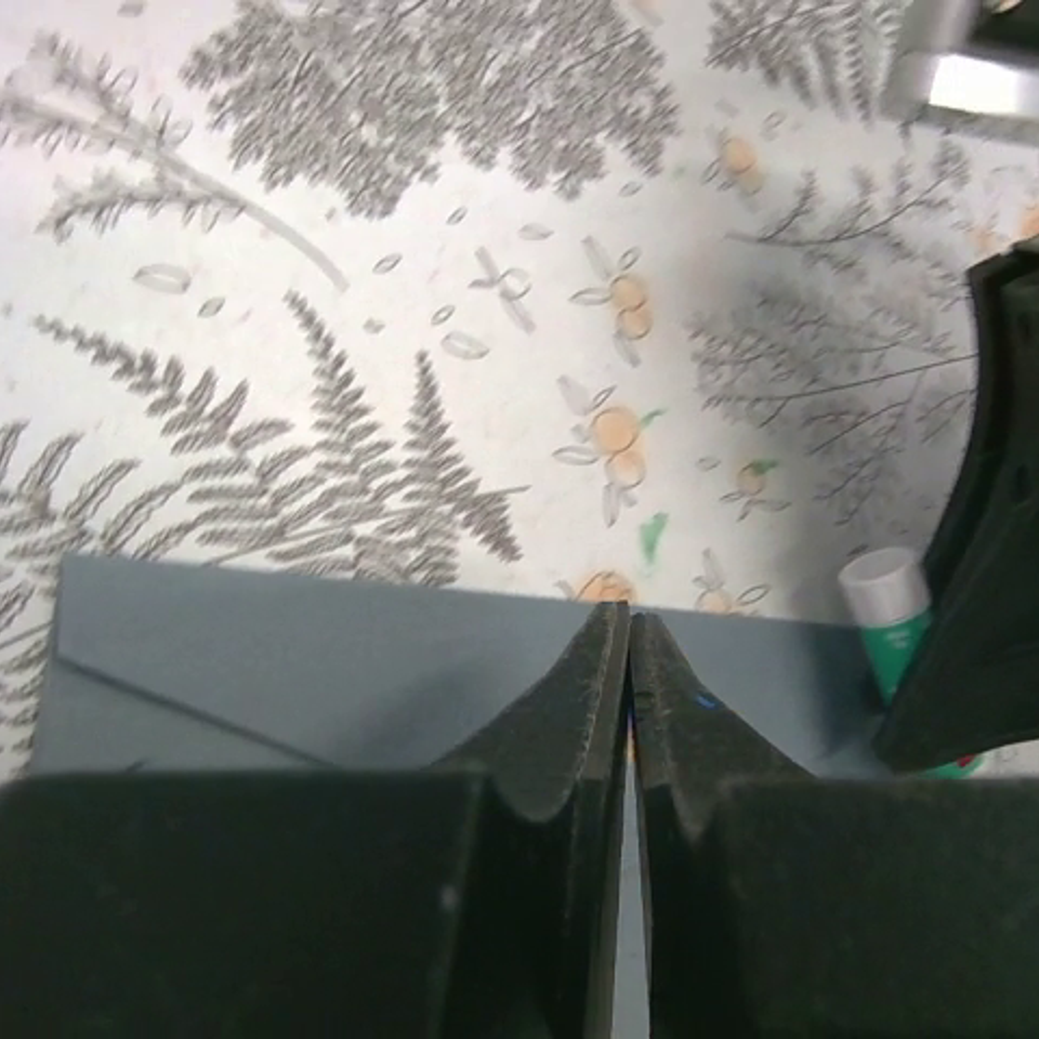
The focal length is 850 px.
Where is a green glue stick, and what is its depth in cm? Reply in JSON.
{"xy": [882, 583], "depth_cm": 20.7}
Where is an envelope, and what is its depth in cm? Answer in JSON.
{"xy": [180, 665], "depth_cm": 15.3}
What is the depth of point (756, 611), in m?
0.224
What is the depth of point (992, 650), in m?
0.198
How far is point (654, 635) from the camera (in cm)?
12.7
